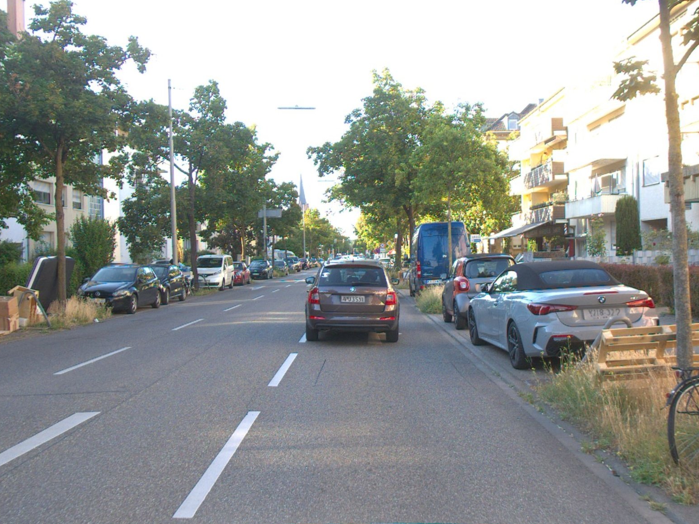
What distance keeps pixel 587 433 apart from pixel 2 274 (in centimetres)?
2213

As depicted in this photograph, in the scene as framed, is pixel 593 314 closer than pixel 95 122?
Yes

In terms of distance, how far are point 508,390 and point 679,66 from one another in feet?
13.0

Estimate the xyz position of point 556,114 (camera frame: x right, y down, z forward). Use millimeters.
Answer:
(14514, -9871, 50515)

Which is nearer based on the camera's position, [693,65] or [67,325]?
[693,65]

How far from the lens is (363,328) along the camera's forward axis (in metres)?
12.4

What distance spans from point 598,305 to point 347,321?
14.8 ft

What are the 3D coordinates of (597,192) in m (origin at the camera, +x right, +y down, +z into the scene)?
(13.36, -3.57, 38.85)

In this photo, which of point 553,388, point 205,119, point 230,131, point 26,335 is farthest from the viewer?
point 230,131

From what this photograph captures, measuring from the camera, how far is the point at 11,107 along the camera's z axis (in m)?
18.5

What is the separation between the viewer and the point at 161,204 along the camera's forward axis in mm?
33149

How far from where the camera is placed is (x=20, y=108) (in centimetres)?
1783

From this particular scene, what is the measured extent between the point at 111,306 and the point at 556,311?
1643 centimetres

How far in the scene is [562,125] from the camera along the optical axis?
145 ft

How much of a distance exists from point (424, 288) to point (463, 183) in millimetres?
3894

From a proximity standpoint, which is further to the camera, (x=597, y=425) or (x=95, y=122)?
(x=95, y=122)

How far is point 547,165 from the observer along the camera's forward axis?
4790 centimetres

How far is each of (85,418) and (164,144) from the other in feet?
89.0

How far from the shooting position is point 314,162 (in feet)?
127

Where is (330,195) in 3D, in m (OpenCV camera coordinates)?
(-1.36, -4.51, 51.73)

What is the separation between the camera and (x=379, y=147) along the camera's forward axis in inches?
1473

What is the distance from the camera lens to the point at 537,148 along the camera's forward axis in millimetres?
53489

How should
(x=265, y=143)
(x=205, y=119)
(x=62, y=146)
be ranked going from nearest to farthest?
1. (x=62, y=146)
2. (x=205, y=119)
3. (x=265, y=143)
